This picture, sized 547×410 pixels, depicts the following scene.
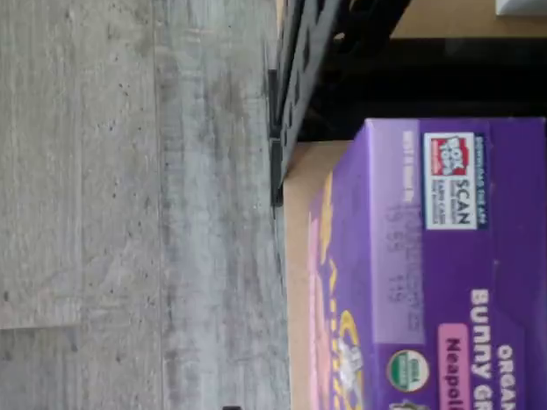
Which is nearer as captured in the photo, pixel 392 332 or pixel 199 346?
pixel 392 332

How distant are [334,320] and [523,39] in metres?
0.198

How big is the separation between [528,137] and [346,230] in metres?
0.057

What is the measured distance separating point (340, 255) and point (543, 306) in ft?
0.207

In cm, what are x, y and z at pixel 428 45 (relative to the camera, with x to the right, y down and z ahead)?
(8.1, -8.4, 28.0)

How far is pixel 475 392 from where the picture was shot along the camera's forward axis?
0.126m

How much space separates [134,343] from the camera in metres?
0.387

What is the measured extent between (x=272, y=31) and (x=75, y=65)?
0.155 meters

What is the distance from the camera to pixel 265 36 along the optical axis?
42.6 cm

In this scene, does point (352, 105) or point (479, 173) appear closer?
point (479, 173)

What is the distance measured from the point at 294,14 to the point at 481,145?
0.402 ft

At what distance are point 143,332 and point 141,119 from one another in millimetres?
160

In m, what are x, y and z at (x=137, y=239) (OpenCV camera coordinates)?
(-0.102, 0.026, 0.398)

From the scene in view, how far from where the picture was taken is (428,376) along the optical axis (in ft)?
0.416

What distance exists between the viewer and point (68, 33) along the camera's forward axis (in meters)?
0.417

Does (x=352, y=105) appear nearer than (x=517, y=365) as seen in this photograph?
No

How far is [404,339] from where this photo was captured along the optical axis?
129 millimetres

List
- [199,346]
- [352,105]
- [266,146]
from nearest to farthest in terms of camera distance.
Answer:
[352,105] → [199,346] → [266,146]

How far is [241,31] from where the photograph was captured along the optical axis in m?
0.426

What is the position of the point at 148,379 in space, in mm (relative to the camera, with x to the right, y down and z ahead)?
(-90, 126, 384)

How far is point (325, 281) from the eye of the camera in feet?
0.688

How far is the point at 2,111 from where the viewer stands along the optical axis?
40.6 centimetres

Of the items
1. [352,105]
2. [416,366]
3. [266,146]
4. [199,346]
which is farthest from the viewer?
[266,146]
